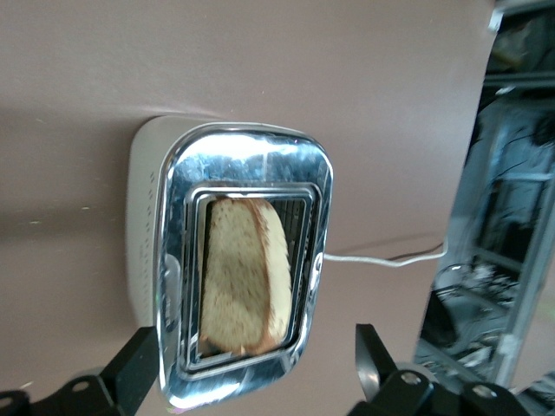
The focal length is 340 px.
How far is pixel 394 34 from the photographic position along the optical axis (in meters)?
0.52

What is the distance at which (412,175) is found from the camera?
2.053ft

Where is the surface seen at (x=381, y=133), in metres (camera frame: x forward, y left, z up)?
(0.557, -0.169, 0.126)

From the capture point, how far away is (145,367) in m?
0.13

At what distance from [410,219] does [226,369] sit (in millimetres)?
490

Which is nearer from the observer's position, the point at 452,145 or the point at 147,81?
the point at 147,81

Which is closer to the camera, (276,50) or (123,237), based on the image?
(123,237)

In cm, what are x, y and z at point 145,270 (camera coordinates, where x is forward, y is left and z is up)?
(27.1, 10.9, -5.0)

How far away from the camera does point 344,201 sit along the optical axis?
557mm

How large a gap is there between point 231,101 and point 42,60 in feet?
0.63

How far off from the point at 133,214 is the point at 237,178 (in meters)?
0.14

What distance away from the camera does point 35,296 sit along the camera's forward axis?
36.3 centimetres

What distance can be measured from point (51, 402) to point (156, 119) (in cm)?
30.0

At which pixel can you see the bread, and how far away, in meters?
(242, 276), 0.246 meters

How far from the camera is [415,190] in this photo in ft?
2.10

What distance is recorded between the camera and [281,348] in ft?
1.06

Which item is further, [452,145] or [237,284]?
[452,145]

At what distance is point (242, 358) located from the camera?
0.982 ft
